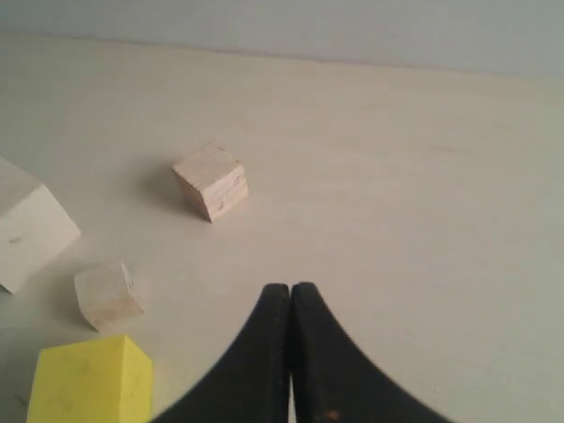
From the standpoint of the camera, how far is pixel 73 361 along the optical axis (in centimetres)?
31.6

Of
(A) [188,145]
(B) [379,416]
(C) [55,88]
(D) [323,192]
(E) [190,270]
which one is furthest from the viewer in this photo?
(C) [55,88]

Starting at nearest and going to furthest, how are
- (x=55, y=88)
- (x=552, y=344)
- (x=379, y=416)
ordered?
(x=379, y=416) < (x=552, y=344) < (x=55, y=88)

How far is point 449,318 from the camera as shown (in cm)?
37.1

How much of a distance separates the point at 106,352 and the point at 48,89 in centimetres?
44.2

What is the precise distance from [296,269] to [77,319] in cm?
19.5

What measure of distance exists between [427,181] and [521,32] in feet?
0.704

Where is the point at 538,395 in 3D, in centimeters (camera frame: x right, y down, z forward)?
(18.4, 13.2, 33.1)

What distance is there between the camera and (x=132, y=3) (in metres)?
0.628

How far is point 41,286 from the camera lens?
0.424 meters

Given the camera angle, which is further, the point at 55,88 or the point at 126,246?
the point at 55,88

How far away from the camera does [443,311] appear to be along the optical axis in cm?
37.5

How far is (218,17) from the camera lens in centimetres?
60.7

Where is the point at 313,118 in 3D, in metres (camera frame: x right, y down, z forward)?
(0.037, -0.111, 0.534)

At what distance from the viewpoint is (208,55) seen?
63.8 cm

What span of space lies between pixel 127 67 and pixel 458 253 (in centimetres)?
50.1

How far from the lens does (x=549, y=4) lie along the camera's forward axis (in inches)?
18.59

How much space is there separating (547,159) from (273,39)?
1.205 feet

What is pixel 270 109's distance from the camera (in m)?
0.551

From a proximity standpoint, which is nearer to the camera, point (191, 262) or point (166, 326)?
point (166, 326)

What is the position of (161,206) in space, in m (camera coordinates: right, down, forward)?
(-0.124, -0.005, 0.469)

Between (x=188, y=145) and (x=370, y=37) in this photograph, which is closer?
(x=188, y=145)

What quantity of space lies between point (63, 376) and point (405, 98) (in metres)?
0.449
